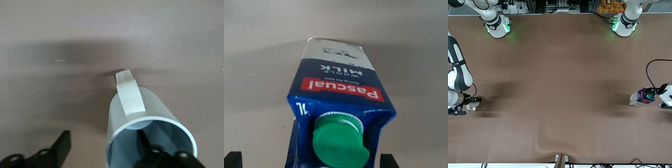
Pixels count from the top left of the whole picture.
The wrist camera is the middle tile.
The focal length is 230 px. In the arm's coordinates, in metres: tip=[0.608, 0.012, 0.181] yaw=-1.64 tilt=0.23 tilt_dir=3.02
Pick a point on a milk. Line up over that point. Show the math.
Milk: at (334, 129)
Going straight down, the gripper lands at: (311, 166)
Gap right in the image ≈ 0.016 m
Gap up in the image ≈ 0.038 m
Image right, in the arm's axes = (cos(yaw), sin(yaw)) = (cos(-1.64), sin(-1.64)) = (-0.069, -0.998)
Image up, in the arm's axes = (-sin(yaw), cos(yaw)) = (0.998, -0.069)
Move = gap right · image right + gap up · image up = 0.016 · (-0.069, -0.998) + 0.038 · (0.998, -0.069) = (0.037, -0.019) m
Target = tip + move = (0.608, 0.012) + (0.037, -0.019) = (0.645, -0.007) m
Length of the move = √(0.037² + (-0.019)²) = 0.042 m
Lined up to begin with (within 0.02 m)? 0.042 ≥ 0.02, so no
